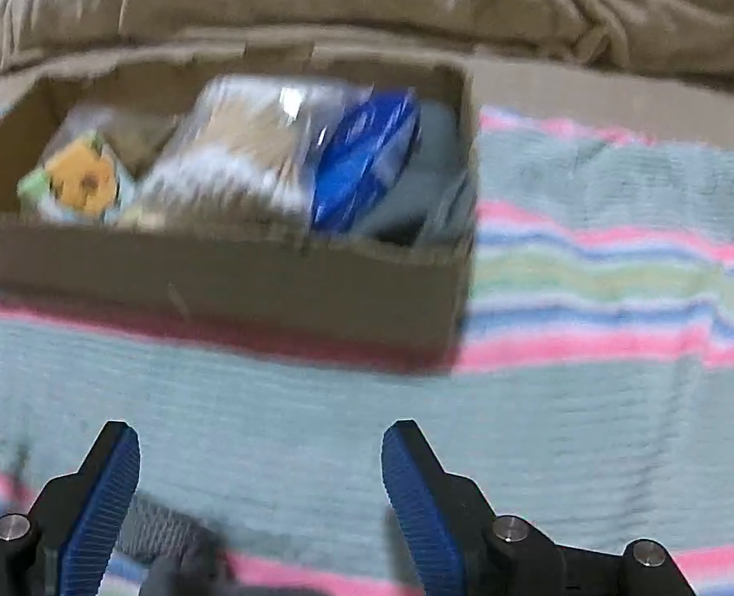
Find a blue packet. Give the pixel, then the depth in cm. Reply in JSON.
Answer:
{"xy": [366, 161], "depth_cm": 18.9}

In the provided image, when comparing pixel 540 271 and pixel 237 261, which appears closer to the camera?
pixel 237 261

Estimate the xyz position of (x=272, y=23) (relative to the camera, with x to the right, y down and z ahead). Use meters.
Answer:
(-0.078, -0.259, 0.416)

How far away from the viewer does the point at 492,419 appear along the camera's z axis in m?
0.183

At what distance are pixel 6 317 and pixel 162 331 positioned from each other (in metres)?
0.101

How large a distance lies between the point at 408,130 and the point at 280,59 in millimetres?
84

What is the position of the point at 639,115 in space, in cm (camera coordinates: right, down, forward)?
(23.3, -14.5, 35.3)

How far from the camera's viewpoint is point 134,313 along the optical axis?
21.6cm

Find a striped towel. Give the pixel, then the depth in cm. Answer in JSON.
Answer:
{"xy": [635, 287], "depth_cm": 21.2}

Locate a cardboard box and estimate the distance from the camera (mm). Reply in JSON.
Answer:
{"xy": [220, 275], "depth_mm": 174}

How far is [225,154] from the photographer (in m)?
0.178

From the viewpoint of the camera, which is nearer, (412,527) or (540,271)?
(412,527)

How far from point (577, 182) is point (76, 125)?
0.283 meters

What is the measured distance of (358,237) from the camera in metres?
0.184

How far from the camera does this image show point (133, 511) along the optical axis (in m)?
0.163

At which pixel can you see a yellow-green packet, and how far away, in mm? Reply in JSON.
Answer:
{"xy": [81, 181], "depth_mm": 197}

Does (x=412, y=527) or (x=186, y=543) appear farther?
(x=186, y=543)

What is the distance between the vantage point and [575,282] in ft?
0.702

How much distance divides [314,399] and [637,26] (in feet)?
1.374

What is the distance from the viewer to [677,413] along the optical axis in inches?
6.54

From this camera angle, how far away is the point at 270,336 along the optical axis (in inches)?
8.18
